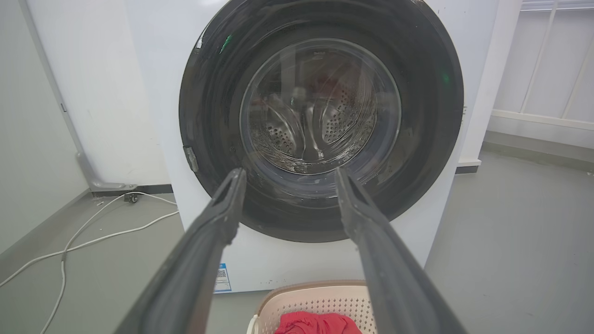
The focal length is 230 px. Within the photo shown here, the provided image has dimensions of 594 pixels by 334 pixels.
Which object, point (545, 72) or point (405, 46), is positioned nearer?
point (405, 46)

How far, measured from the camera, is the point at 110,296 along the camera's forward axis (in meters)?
0.650

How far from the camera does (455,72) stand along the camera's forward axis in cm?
36.0

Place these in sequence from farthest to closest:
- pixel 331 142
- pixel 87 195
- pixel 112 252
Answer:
1. pixel 87 195
2. pixel 112 252
3. pixel 331 142

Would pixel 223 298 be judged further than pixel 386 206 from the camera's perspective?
Yes

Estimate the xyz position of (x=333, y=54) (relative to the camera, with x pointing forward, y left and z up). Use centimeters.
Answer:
(39.4, -6.6, 18.6)

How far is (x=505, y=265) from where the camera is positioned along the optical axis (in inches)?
27.18

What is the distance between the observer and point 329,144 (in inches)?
19.99

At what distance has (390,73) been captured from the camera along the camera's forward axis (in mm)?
386

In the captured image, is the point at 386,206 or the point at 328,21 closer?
the point at 328,21

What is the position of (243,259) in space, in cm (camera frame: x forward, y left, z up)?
(56.3, 13.1, -24.5)

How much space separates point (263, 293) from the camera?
0.631m

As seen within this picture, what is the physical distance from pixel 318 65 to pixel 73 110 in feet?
3.744

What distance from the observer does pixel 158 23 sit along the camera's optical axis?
0.345 meters

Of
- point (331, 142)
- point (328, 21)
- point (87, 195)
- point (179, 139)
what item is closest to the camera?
point (328, 21)

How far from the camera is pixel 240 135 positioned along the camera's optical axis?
439mm

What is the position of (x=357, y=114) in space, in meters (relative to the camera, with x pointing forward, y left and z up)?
(0.472, -0.126, 0.097)

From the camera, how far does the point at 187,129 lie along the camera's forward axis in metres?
0.387

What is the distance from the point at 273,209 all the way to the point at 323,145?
0.583 feet

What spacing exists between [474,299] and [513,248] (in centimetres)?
30.0

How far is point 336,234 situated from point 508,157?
58.96 inches

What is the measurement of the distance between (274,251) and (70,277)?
738 millimetres

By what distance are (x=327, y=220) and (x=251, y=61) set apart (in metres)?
0.344
